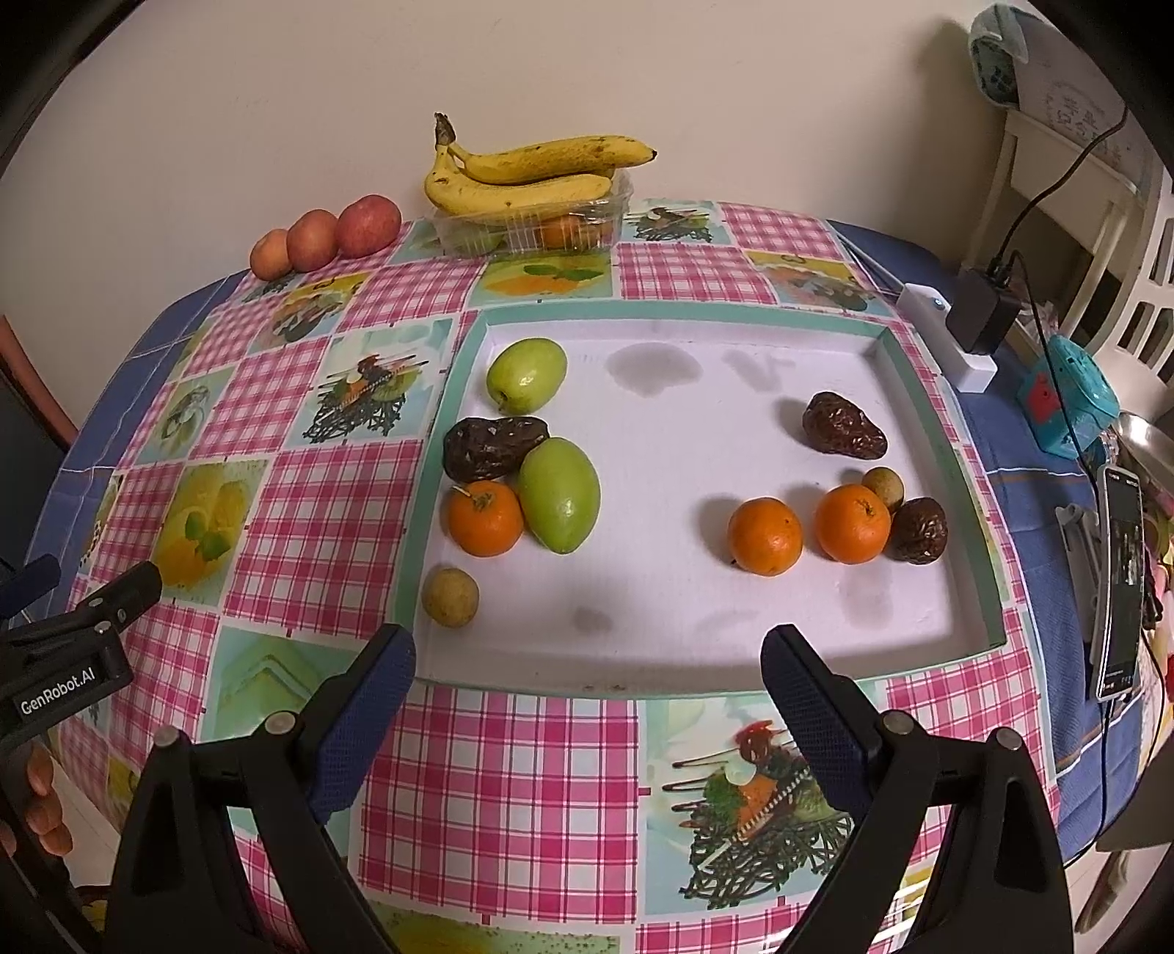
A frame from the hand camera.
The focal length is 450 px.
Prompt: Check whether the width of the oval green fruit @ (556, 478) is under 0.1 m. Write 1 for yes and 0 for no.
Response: 1

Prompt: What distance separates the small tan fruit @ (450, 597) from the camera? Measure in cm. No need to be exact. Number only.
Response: 19

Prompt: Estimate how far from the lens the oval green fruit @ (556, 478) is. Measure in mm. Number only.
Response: 195

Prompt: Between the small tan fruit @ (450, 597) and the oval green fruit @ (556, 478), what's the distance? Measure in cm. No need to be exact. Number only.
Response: 7

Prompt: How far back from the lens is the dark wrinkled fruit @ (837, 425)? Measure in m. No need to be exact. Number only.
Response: 0.21

